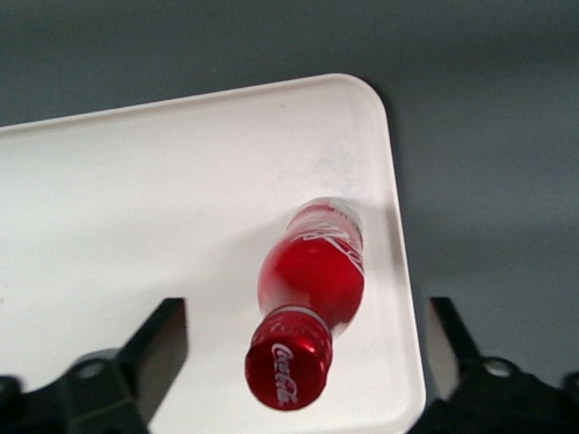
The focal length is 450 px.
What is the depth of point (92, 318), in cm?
33.3
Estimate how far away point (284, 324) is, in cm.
14.8
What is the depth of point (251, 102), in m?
0.318
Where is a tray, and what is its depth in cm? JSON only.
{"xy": [94, 216], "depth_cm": 32.7}
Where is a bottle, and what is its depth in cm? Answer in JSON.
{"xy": [310, 280], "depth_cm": 18.4}
